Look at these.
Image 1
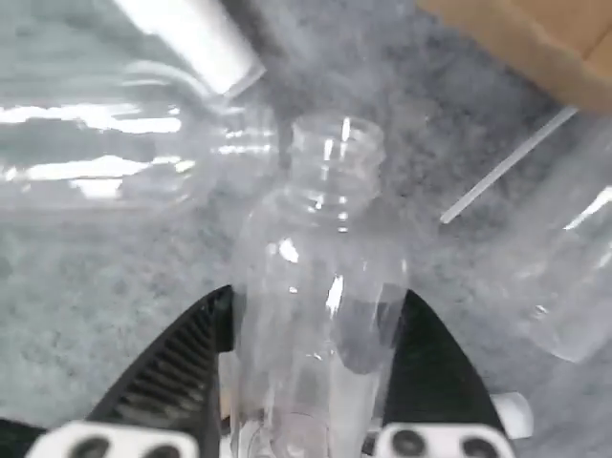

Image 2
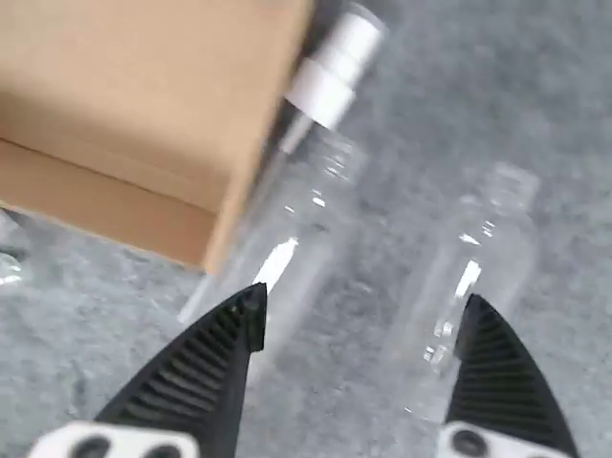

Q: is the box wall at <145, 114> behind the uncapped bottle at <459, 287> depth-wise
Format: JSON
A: {"value": false}
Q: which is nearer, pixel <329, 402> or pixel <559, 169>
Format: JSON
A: {"value": "pixel <559, 169>"}
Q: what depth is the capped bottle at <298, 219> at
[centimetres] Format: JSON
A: {"value_cm": 19.7}
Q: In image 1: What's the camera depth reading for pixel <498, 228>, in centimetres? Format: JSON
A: {"value_cm": 14.9}
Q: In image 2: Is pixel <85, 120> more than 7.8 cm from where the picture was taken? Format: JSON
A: {"value": true}
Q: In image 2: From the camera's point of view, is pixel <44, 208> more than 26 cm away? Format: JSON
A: {"value": false}
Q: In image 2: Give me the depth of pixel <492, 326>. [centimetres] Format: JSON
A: {"value_cm": 11.0}
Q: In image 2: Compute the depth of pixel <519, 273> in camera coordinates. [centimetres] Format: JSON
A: {"value_cm": 20.7}
